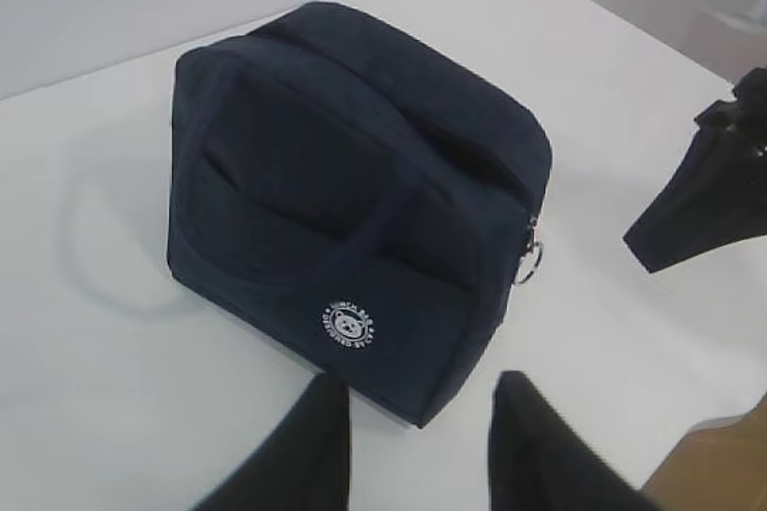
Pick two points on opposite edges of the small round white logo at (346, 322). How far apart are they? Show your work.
Physical size ≈ 3.2 cm
Edge pixels: (334, 303), (363, 347)
Apparent size = √((363 − 334)² + (347 − 303)²) = 53 px
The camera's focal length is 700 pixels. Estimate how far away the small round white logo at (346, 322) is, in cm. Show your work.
Distance = focal length × physical size / apparent size = 700 × 3.2 / 53 = 42.3 cm
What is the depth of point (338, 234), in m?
0.36
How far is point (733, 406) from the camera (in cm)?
50.8
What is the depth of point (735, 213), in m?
0.36
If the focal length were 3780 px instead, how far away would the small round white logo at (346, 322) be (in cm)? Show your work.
Distance = focal length × physical size / apparent size = 3780 × 3.2 / 53 = 228.2 cm
